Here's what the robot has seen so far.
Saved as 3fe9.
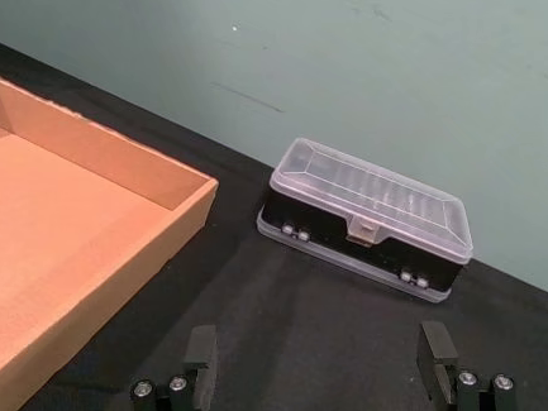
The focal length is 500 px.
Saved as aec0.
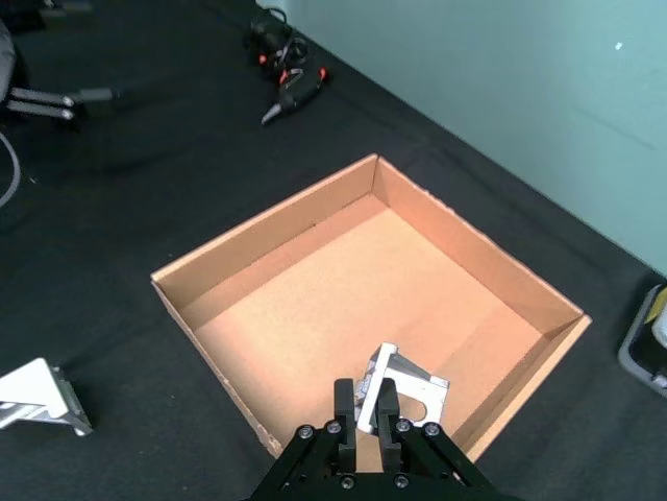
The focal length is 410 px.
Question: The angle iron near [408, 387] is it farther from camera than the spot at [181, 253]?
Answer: no

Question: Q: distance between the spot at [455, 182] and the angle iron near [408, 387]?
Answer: 27.6 centimeters

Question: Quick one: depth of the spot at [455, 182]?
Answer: Its depth is about 39.1 centimeters.

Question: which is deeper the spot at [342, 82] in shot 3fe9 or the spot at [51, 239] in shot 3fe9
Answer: The spot at [342, 82] in shot 3fe9 is the more distant one.

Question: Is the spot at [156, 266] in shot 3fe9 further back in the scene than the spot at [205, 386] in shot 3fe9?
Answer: yes

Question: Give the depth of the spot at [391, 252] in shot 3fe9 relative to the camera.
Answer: Roughly 36.6 centimeters.

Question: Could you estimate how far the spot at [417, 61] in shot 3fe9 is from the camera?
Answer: Looks like 64.5 centimeters.

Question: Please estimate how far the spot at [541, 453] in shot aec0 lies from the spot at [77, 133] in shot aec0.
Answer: ~46.2 centimeters

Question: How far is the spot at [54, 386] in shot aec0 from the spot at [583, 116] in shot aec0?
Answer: It's about 68.4 centimeters.

